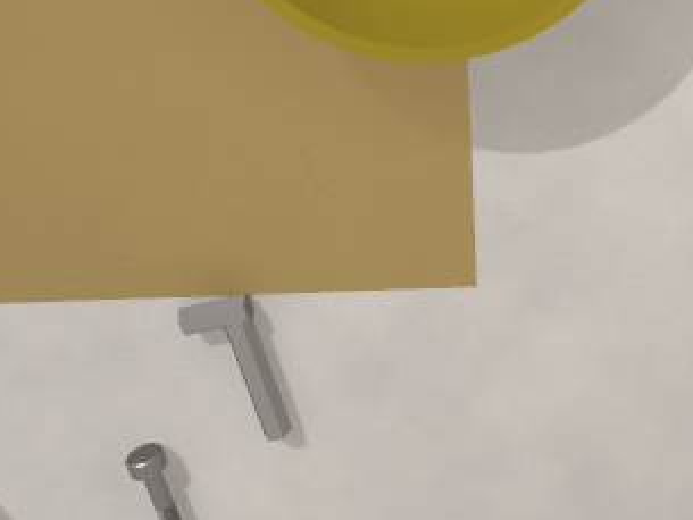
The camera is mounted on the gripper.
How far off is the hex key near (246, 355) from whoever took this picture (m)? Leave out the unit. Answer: 0.243
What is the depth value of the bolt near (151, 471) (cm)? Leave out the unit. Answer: 25.9
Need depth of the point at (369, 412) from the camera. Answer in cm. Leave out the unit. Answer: 25.5
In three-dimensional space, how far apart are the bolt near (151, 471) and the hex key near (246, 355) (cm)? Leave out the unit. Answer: 4.2
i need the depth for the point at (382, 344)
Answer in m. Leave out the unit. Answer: 0.246
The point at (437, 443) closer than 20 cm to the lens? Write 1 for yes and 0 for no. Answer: 0
